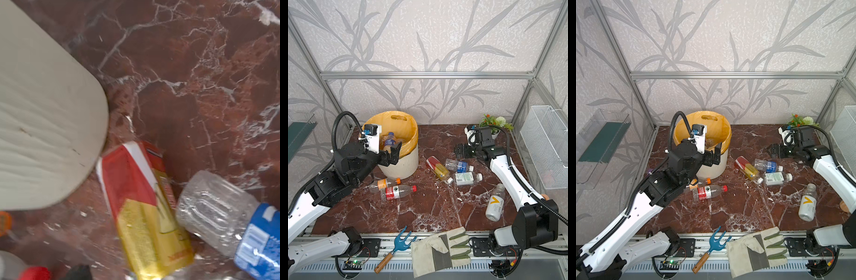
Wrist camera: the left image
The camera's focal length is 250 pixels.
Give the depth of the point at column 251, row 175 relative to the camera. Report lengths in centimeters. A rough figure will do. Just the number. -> 28
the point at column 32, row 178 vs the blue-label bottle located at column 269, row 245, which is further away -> point at column 32, row 178
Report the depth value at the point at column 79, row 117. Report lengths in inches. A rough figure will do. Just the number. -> 14
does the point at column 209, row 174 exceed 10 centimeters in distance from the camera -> Yes
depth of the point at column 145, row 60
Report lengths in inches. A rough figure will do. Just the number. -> 16
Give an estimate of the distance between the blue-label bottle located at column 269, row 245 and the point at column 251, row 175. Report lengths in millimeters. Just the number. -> 96
